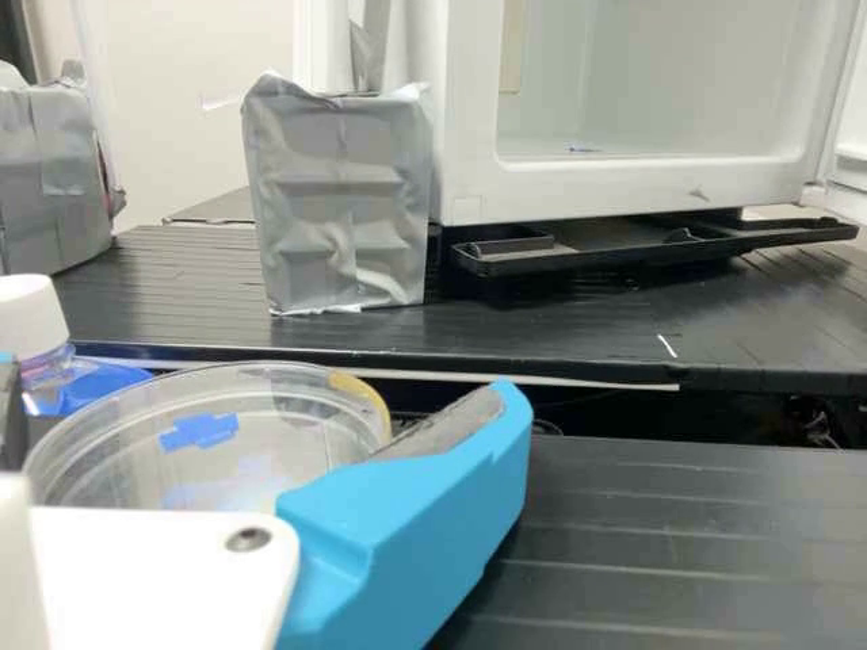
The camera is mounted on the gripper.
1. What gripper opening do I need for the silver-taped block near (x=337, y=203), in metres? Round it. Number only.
0.09
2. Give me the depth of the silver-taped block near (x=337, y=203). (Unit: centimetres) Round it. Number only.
31
